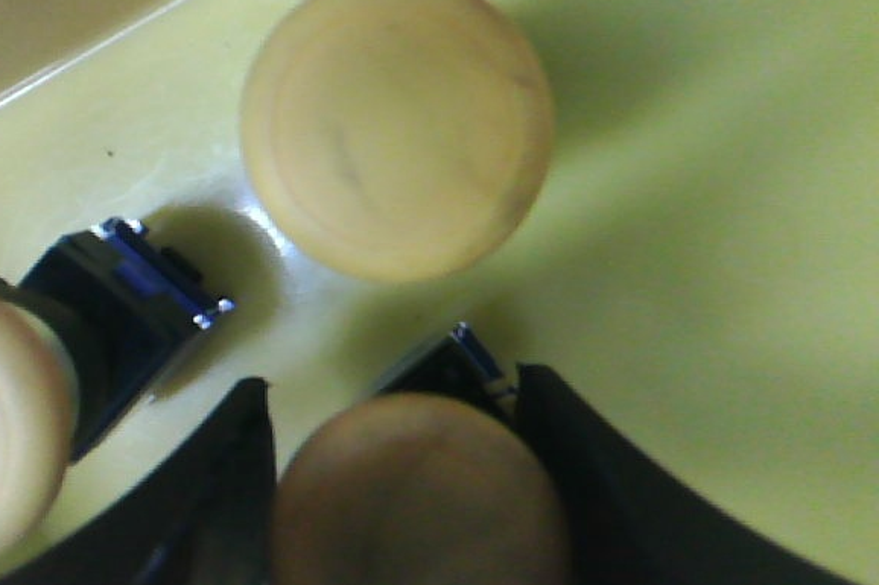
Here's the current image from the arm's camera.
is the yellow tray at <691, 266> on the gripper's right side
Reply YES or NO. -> YES
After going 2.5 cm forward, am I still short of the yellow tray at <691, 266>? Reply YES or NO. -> YES
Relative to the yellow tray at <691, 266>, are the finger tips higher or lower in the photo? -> lower
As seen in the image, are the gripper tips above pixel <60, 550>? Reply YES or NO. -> YES
